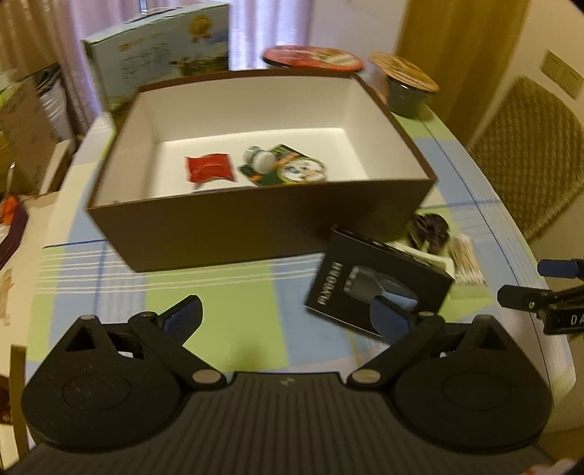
In a left-right flipped copy of this picture, which side would the red packet at 210,167 be on relative to the green printed pack, right or left?
=> Right.
Rotate the picture 90 degrees clockwise. Does the red packet at 210,167 end up below or above the green printed pack?
=> Above.
